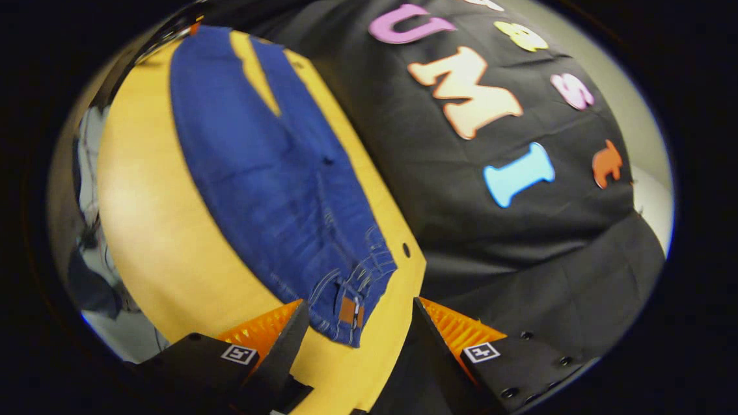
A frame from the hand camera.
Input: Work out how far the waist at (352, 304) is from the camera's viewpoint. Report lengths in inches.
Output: 12.5
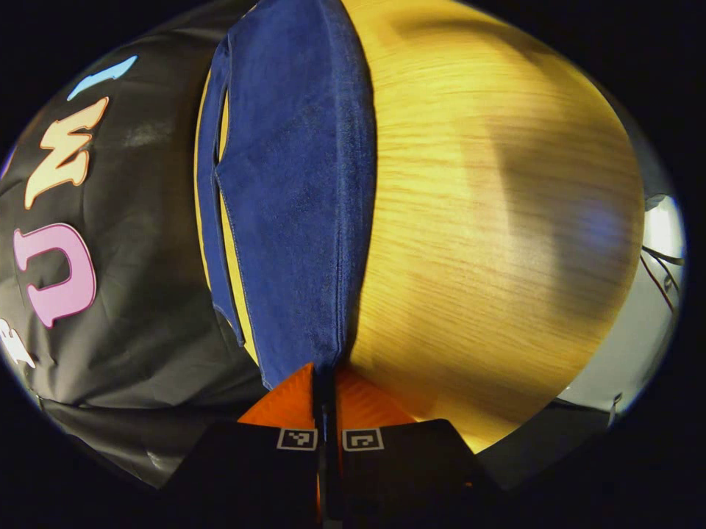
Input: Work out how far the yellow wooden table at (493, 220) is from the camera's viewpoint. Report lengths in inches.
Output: 2.2
